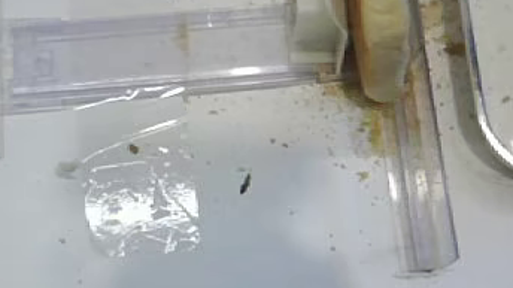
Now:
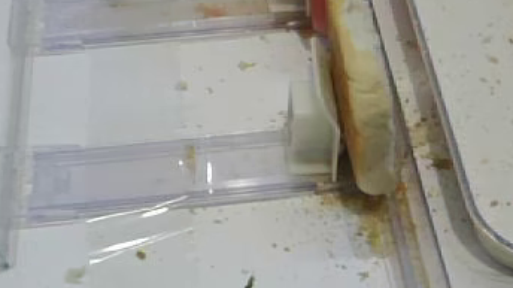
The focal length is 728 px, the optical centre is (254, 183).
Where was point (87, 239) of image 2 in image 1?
[76, 130]
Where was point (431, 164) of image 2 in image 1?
[443, 49]
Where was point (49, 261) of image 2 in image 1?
[38, 154]
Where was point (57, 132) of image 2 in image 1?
out of view
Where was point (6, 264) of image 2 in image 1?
out of view
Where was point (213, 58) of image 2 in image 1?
out of view
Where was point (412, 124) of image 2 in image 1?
out of view
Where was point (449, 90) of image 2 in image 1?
out of view
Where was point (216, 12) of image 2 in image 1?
out of view
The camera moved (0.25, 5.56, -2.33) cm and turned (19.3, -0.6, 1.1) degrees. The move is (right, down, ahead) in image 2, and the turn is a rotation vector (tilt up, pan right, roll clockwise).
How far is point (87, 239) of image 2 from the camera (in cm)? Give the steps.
In image 1: (76, 130)
Lens distortion: small
Corrected for the turn = (76, 130) rotated by (-19.3, 0.6, -1.1) degrees = (80, 383)
Parallax in y = 383 - 239 = 144 px
Pixels from centre = 383 - 183 = 200 px
Depth = (focal length * move down - pixels from centre * move ahead) / parallax = (728 * 5.56 - 200 * (-2.33)) / 144 = (4047.68 - (-466)) / 144 = 4513.68 / 144 = 31.3 cm
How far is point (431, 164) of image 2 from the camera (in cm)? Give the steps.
In image 1: (443, 49)
Lens distortion: small
Corrected for the turn = (443, 49) rotated by (-19.3, 0.6, -1.1) degrees = (450, 293)
Parallax in y = 293 - 164 = 129 px
Pixels from centre = 293 - 183 = 110 px
Depth = (focal length * move down - pixels from centre * move ahead) / parallax = (728 * 5.56 - 110 * (-2.33)) / 129 = (4047.68 - (-256.3)) / 129 = 4303.98 / 129 = 33.4 cm
